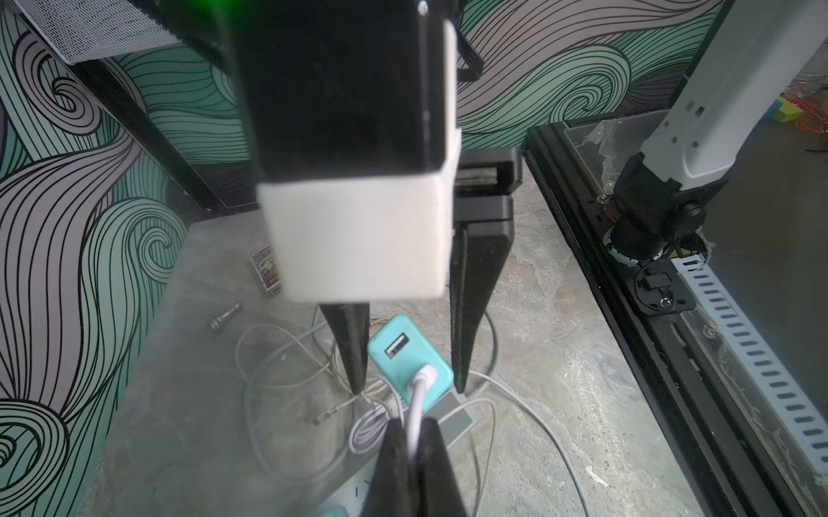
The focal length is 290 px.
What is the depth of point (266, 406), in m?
0.39
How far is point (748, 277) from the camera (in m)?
0.38
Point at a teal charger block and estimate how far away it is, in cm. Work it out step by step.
Pixel: (401, 350)
Opposite edges: (389, 381), (432, 345)
Span in the image = √((432 - 389)² + (381 - 345)²) = 56 px
Actual span ≈ 2.4 cm
Depth = focal length · actual span / span in the image = 290 · 2.4 / 56 = 12.4 cm
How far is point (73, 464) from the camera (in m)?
0.38
